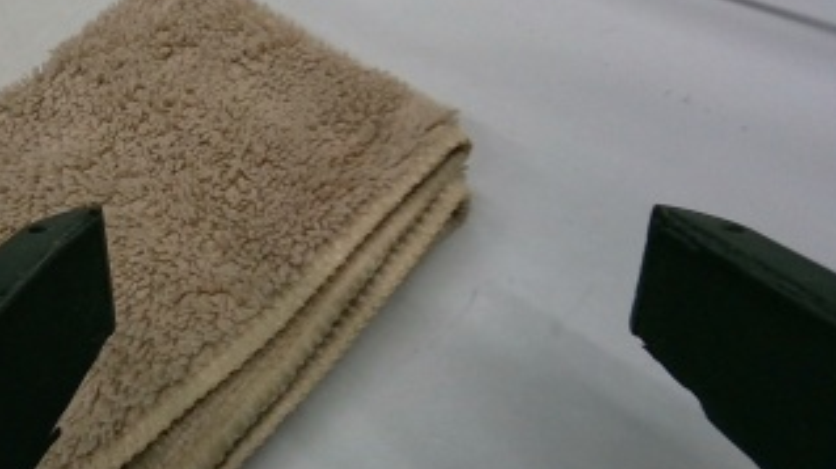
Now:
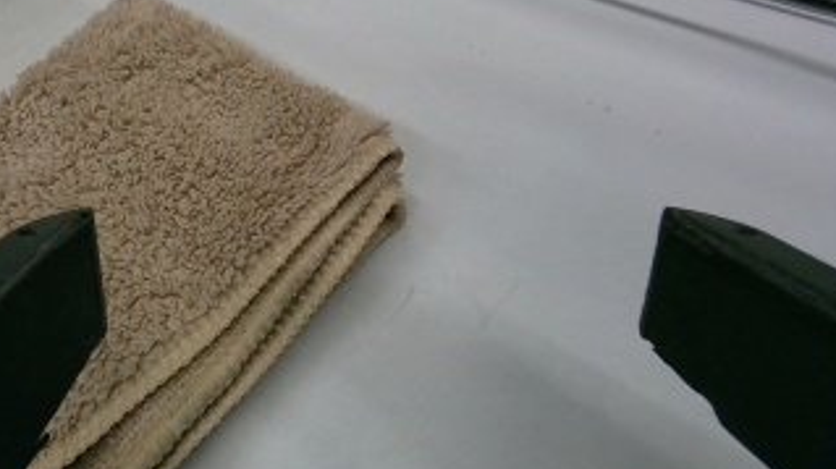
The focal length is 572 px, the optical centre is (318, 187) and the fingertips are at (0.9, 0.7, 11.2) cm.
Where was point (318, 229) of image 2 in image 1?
[381, 225]
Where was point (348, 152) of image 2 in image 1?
[413, 143]
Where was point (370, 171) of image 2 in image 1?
[438, 164]
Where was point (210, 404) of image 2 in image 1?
[264, 412]
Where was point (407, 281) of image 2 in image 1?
[471, 283]
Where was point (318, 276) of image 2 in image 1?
[379, 276]
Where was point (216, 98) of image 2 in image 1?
[264, 79]
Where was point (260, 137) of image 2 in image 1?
[314, 123]
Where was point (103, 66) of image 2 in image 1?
[142, 43]
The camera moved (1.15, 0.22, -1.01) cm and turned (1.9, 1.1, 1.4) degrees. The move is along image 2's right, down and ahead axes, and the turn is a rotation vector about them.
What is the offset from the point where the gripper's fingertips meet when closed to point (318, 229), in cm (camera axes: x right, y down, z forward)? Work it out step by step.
Same point in image 1: (381, 225)
Lens distortion: small
With the camera's turn undone = (381, 225) rotated by (-1.9, -1.1, -1.4) degrees = (371, 243)
Parallax in x = 371 - 318 = 53 px
Pixels from centre = 371 - 318 = 53 px
Depth = (focal length * move right - pixels from centre * move ahead) / parallax = (572 * 1.15 - 53 * (-1.01)) / 53 = (657.8 - (-53.53)) / 53 = 711.33 / 53 = 13.4 cm
Right of the camera = (x - centre x) * depth / focal length = (318 - 318) * 13.4 / 572 = 0.0 cm
Down from the camera = (y - centre y) * depth / focal length = (229 - 187) * 13.4 / 572 = 1.0 cm
From the fingertips = (right, down, depth) - fingertips = (0.0, 1.0, 13.4) - (0.9, 0.7, 11.2) = (-0.9, 0.3, 2.2) cm
If I closed now, would that point be between the fingertips? no
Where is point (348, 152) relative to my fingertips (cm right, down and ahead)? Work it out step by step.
Same point in image 1: (413, 143)
Lens distortion: small
With the camera's turn undone = (413, 143) rotated by (-1.9, -1.1, -1.4) degrees = (401, 160)
Parallax in x = 401 - 348 = 53 px
Pixels from centre = 401 - 318 = 83 px
Depth = (focal length * move right - pixels from centre * move ahead) / parallax = (572 * 1.15 - 83 * (-1.01)) / 53 = (657.8 - (-83.83)) / 53 = 741.63 / 53 = 14.0 cm
Right of the camera = (x - centre x) * depth / focal length = (348 - 318) * 14.0 / 572 = 0.7 cm
Down from the camera = (y - centre y) * depth / focal length = (152 - 187) * 14.0 / 572 = -0.9 cm
From the fingertips = (right, down, depth) - fingertips = (0.7, -0.9, 14.0) - (0.9, 0.7, 11.2) = (-0.2, -1.6, 2.8) cm
If I closed now, would that point be between the fingertips? no
